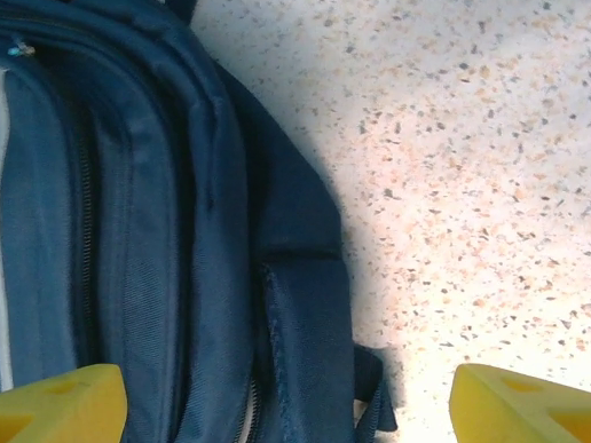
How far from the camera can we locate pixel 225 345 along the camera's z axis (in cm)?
16.1

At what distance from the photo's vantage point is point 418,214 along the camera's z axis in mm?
192

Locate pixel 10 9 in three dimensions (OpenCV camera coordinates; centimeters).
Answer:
(-13.8, -10.3, 21.1)

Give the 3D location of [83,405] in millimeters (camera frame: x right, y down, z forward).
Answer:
(-36, 32, 75)

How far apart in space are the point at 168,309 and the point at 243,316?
30 millimetres

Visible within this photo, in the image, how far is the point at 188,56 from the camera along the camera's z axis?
17.6 centimetres

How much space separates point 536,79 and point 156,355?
17.9 cm

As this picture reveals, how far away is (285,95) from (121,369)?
145mm

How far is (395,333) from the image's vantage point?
0.200m

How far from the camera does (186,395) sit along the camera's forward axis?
17.6 centimetres

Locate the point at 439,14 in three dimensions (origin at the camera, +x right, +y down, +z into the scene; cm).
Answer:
(5.8, -8.5, 18.3)

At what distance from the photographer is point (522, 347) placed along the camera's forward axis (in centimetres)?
17.5

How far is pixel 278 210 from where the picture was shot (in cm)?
18.2

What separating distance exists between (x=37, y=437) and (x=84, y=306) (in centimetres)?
12.5

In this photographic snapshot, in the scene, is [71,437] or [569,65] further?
[569,65]

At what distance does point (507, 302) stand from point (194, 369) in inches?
4.88

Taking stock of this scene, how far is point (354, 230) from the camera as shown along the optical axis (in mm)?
207

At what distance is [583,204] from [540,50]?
5.8 centimetres

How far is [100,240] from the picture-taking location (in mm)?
173

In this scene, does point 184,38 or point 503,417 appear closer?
point 503,417
